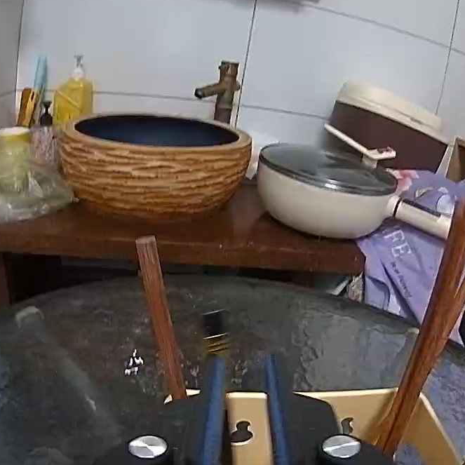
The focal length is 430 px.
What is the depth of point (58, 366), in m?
0.410
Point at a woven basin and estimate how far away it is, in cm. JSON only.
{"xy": [153, 165], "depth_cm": 67.8}
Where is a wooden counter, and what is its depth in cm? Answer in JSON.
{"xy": [96, 233], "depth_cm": 69.4}
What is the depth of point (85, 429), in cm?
34.5
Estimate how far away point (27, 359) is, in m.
0.406
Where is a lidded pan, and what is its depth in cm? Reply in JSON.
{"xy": [329, 196], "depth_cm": 73.8}
